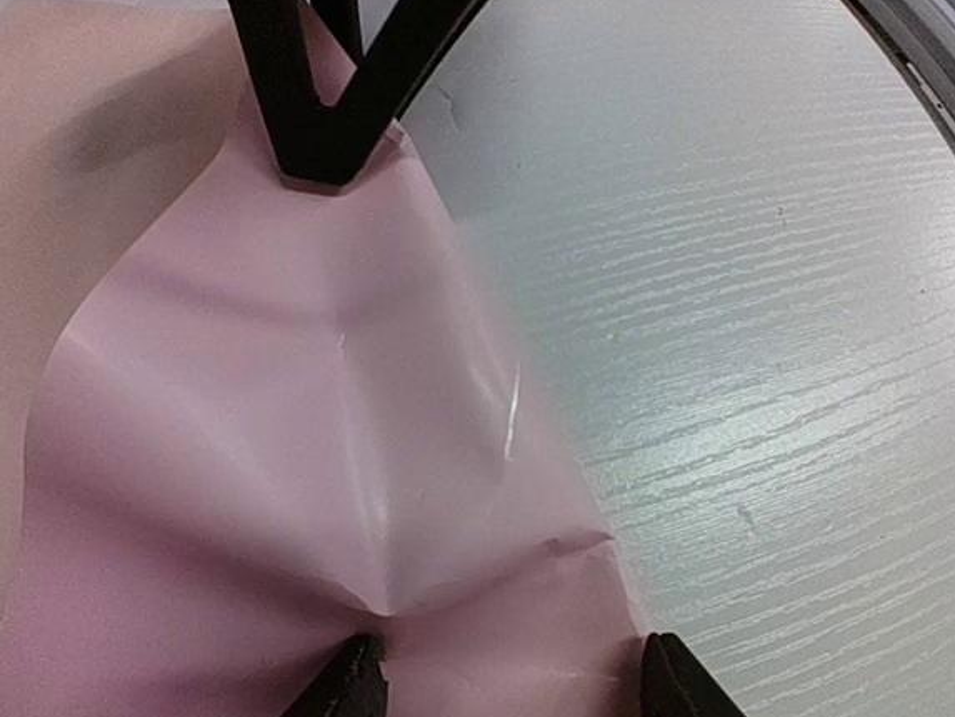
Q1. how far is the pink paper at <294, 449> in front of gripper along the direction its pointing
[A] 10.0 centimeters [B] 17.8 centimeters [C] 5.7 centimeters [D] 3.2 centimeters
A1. D

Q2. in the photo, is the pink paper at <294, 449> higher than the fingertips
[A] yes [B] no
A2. A

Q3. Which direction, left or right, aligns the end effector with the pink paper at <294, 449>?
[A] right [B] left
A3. B

